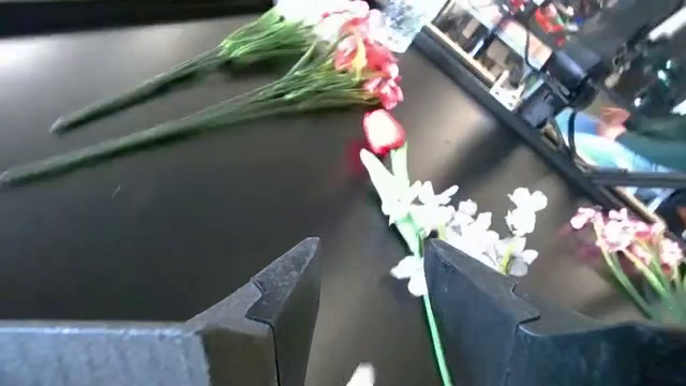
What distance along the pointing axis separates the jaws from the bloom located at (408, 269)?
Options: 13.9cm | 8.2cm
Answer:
13.9cm
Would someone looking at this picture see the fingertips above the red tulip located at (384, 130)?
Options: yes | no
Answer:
no
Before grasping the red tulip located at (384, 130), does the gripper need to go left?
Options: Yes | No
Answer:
No
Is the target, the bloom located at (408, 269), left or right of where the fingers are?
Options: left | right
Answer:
right
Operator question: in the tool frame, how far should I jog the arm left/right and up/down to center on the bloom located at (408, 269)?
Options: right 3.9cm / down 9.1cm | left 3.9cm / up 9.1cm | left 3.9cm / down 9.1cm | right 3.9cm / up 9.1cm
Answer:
right 3.9cm / down 9.1cm
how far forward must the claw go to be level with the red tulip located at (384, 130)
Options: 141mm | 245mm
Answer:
245mm
